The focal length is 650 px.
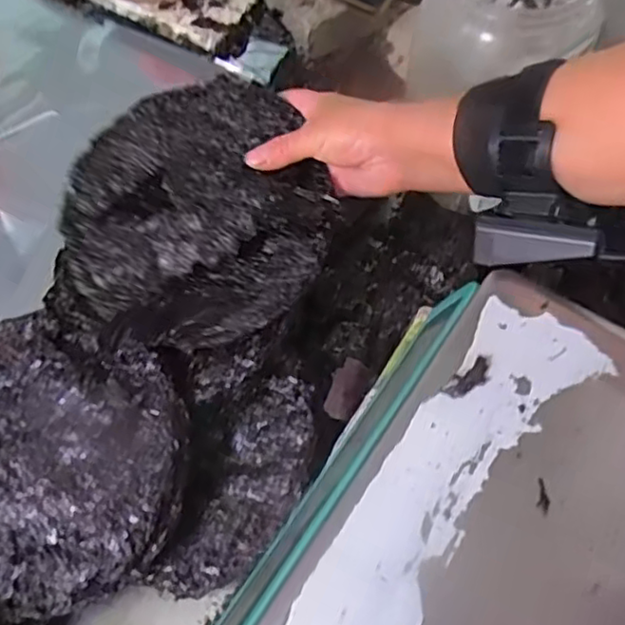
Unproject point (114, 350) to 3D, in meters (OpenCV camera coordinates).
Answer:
(-0.142, 0.028, 0.467)

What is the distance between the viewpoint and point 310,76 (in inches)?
27.53

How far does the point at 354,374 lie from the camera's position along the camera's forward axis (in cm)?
46.8

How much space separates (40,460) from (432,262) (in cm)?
34.9

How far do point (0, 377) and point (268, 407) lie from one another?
7.51 inches

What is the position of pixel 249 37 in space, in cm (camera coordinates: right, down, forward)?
(-6.9, -30.2, 71.5)

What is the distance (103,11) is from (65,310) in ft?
1.341

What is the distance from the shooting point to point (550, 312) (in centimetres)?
35.4

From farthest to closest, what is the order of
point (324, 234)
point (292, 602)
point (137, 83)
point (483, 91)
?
point (137, 83), point (324, 234), point (483, 91), point (292, 602)

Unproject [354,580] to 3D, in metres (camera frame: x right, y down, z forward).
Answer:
(0.019, 0.119, 0.290)

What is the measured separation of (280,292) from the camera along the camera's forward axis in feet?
1.530

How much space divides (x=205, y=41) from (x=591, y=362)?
1.787 ft

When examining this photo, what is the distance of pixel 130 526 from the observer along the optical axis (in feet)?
1.339

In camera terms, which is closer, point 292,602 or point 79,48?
point 292,602

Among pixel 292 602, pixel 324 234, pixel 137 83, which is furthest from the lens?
pixel 137 83

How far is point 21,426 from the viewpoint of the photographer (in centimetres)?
44.7

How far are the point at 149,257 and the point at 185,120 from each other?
0.112m

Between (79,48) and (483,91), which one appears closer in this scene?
(483,91)

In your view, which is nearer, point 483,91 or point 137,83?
point 483,91

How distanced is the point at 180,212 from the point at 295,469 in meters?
0.195

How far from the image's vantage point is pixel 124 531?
1.338 ft

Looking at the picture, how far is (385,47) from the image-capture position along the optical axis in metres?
0.708

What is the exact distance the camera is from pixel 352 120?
1.411ft
